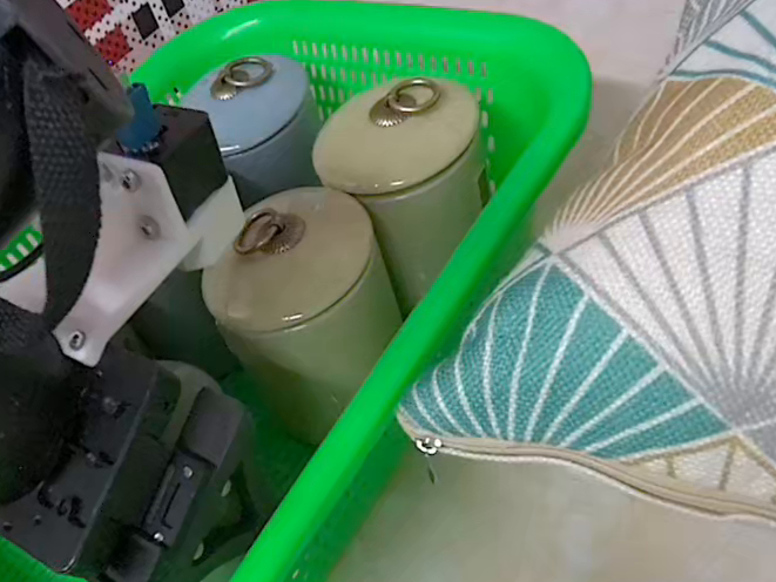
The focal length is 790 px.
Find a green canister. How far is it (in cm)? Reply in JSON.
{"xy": [298, 293], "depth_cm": 32.3}
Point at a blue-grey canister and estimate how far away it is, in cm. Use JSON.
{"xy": [258, 103], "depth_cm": 40.9}
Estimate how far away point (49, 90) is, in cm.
16.1
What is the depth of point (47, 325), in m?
0.20
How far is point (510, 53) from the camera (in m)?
0.37
